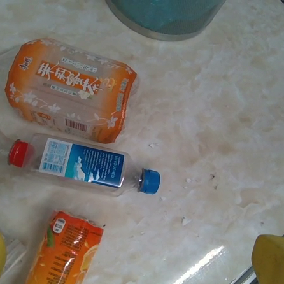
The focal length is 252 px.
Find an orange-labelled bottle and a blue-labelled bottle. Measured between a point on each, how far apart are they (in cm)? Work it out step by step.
Orange-labelled bottle: pixel (70, 89), depth ≈ 28.5 cm
Blue-labelled bottle: pixel (83, 166), depth ≈ 28.2 cm
Offset across the image ≈ 8.8 cm
Depth offset = 28.5 - 28.2 = 0.3 cm
Total distance = √(offset across the image² + depth offset²) = √(8.8² + 0.3²) = 8.8 cm
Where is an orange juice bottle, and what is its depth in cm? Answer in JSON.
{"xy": [62, 261], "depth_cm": 24.7}
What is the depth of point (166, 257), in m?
0.328
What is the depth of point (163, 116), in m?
0.389
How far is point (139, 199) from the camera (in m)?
0.343
